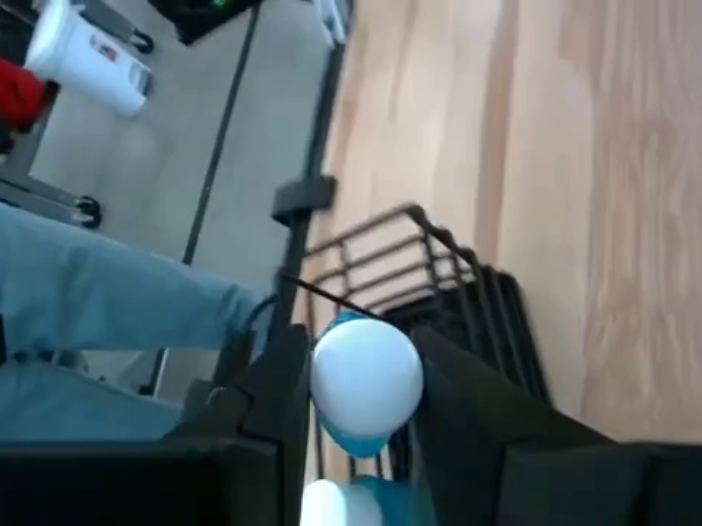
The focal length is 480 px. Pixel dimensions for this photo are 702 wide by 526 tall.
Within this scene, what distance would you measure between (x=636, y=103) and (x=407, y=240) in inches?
5.15

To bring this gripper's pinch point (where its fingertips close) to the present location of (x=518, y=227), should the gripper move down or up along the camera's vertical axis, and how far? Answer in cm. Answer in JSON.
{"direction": "up", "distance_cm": 3.8}

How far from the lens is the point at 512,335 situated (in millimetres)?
226

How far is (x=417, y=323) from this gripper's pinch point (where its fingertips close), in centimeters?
15.5

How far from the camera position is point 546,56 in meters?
0.276

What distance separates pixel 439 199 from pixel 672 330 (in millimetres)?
134

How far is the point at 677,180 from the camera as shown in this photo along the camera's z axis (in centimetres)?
21.7

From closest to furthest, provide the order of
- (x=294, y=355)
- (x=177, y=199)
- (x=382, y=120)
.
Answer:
(x=294, y=355), (x=382, y=120), (x=177, y=199)

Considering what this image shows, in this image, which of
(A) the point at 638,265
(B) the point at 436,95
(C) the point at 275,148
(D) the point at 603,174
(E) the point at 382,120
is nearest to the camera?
(A) the point at 638,265

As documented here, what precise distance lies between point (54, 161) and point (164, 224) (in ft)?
2.931

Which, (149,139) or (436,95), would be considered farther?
(149,139)

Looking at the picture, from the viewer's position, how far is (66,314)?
59.8 centimetres

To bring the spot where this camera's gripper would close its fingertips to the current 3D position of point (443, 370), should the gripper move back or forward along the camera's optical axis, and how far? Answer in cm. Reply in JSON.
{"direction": "back", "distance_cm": 2.8}

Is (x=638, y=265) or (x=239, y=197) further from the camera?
(x=239, y=197)

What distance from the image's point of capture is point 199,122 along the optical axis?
222.2cm

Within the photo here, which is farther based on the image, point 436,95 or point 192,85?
point 192,85

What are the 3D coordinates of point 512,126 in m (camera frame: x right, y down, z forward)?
(0.091, -0.077, 0.275)

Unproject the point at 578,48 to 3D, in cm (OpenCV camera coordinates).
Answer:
(12.3, -11.6, 26.6)

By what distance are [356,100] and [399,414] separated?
31.4 centimetres

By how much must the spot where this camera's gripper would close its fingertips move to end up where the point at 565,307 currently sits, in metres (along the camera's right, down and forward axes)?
(0.097, 0.002, 0.118)

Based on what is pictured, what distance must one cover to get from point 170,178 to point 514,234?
221.6cm

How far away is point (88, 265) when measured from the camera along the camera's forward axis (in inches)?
24.42

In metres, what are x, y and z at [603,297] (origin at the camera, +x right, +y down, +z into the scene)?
(0.112, 0.015, 0.220)

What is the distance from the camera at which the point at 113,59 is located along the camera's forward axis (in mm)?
2507

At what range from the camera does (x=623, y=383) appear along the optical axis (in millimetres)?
205

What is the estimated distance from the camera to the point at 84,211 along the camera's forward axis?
7.796 feet

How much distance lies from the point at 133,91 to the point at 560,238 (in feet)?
9.432
